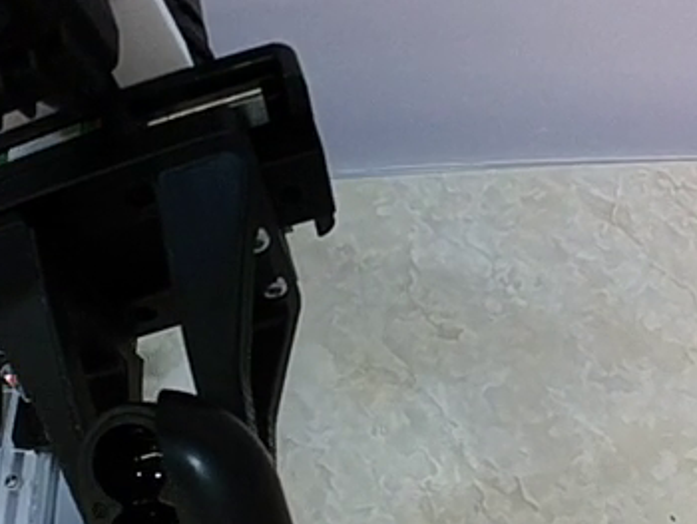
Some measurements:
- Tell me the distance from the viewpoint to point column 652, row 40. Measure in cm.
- 58.2 centimeters or so.
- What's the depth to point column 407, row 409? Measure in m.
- Maybe 0.461 meters.
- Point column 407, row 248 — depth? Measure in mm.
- Close to 559 millimeters.
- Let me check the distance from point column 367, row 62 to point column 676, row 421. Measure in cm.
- About 39.1 centimeters.
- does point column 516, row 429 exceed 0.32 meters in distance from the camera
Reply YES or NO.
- YES.
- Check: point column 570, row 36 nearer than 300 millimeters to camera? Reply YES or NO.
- NO.
